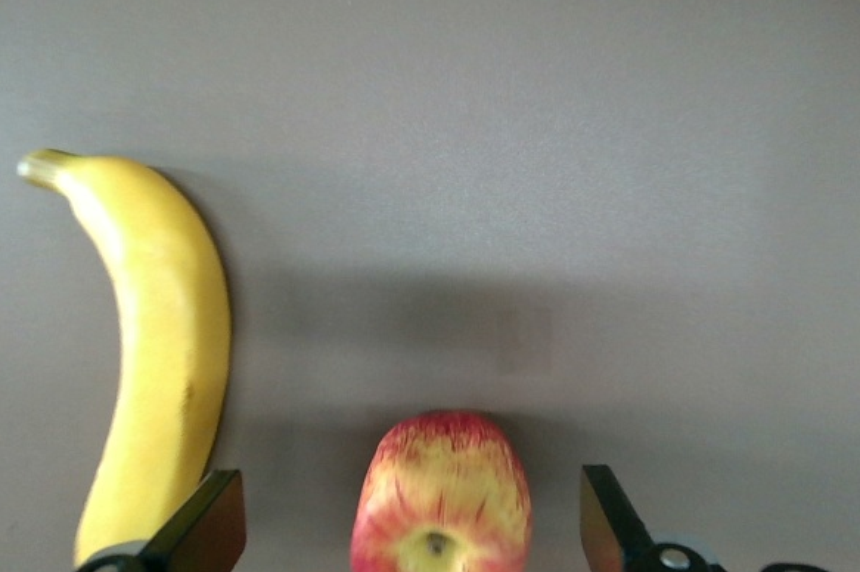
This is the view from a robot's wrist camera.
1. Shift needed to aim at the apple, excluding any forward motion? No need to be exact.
Right 1 cm / down 3 cm.
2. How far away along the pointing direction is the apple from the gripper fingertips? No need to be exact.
Around 3 cm.
